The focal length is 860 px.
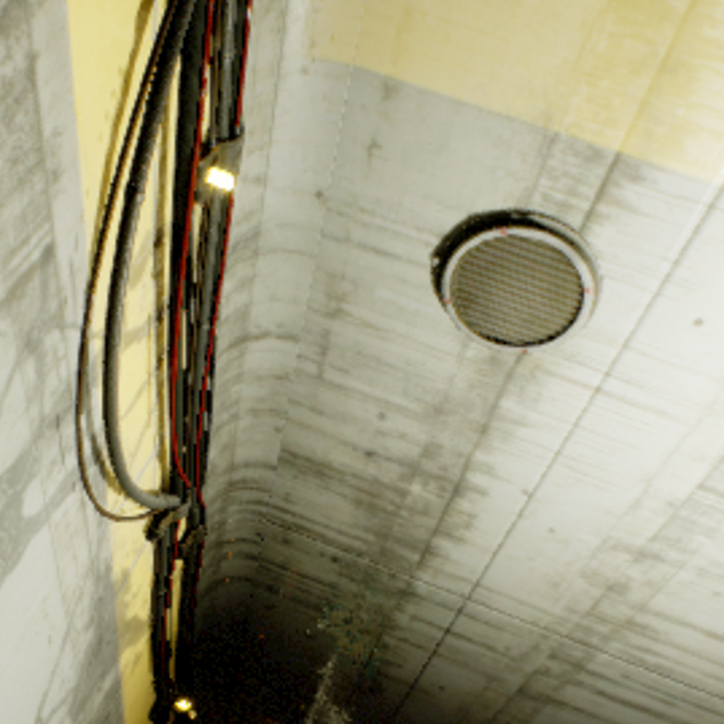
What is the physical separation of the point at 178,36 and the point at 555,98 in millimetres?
1855

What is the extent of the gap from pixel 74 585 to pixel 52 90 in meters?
2.39

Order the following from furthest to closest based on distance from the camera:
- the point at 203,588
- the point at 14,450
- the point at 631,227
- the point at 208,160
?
the point at 203,588 → the point at 631,227 → the point at 208,160 → the point at 14,450

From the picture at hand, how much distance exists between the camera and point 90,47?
8.89 feet

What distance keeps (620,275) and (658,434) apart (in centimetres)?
109

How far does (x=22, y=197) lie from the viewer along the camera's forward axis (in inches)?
101

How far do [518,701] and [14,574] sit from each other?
221 inches

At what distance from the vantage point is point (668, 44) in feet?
12.9

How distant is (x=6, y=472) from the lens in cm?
293

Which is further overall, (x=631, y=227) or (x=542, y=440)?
(x=542, y=440)

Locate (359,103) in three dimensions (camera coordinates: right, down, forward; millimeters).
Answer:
(-41, -1162, 4464)

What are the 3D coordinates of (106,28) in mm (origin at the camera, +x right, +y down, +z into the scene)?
(-779, -957, 2778)

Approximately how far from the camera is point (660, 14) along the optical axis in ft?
12.7

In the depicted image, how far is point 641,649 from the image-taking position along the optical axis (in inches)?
256

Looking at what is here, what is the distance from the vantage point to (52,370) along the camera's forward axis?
3068 millimetres

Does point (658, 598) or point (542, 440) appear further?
point (658, 598)

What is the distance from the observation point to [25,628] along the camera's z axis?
3.54 m

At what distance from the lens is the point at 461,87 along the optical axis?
14.0 feet

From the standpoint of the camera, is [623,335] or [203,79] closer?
[203,79]

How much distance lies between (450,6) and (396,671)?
229 inches

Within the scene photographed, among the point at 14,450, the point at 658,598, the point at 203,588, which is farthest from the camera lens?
the point at 203,588

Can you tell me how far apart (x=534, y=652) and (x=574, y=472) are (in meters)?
2.22

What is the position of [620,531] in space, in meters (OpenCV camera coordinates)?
(1.69, 1.16, 5.76)
